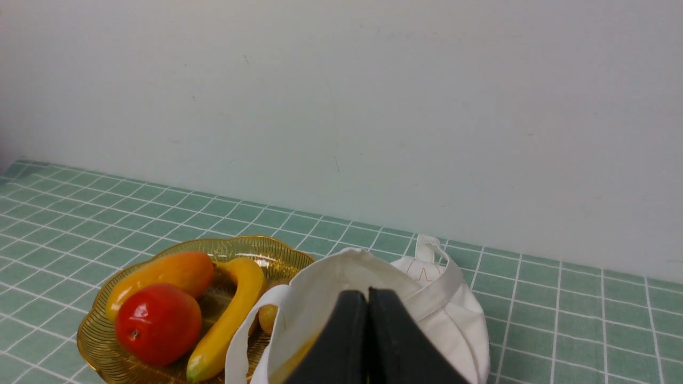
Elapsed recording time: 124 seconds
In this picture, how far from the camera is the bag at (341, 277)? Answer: ~42.7 cm
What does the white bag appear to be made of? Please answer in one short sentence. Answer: The white bag appears to be made of fabric.
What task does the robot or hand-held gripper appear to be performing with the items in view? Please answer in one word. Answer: Bagging
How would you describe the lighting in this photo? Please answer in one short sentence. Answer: The lighting is soft and even, without harsh shadows.
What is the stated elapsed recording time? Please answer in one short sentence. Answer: The stated elapsed recording time is 124 seconds.
